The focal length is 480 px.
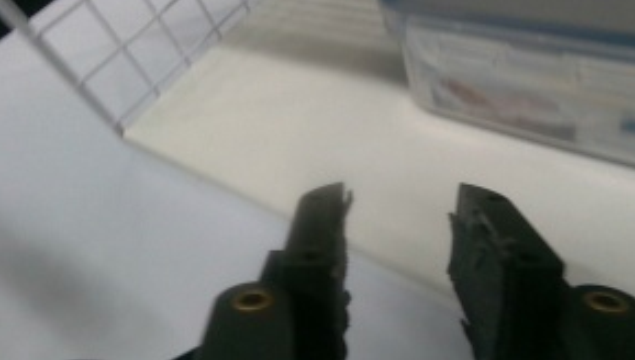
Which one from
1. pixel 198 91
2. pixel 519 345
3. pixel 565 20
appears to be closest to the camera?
pixel 519 345

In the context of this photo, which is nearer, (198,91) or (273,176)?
(273,176)

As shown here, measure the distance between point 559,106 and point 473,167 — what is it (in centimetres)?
3.6

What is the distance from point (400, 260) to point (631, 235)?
0.228ft

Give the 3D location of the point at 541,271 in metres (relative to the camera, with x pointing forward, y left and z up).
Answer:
(0.071, -0.035, -0.014)

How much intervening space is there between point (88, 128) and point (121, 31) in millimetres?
101

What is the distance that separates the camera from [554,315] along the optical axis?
72mm

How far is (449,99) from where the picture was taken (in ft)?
0.572

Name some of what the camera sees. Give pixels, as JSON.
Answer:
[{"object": "clear lidded plastic container", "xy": [614, 62]}]

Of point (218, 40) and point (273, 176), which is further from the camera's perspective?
point (218, 40)

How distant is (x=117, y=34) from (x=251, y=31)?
0.444 ft

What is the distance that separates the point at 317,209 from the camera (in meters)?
0.096

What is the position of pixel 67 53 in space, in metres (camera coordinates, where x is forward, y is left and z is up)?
(0.361, 0.179, 0.090)

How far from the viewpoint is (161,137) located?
23.8cm

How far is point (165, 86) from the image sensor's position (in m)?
0.291

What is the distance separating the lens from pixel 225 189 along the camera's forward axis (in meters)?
0.207

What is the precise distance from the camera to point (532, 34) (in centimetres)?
13.0

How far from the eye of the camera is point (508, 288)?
73 mm
